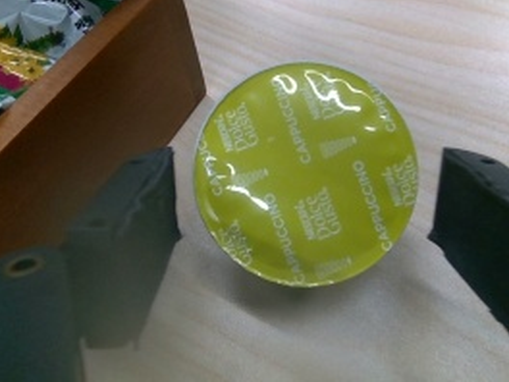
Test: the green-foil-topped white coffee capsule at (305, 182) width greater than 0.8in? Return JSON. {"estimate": true}
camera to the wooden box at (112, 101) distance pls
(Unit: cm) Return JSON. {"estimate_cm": 10.9}
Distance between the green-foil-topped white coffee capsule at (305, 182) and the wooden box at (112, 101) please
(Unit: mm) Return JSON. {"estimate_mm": 57}
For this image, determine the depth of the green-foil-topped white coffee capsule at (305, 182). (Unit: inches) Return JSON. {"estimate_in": 3.4}
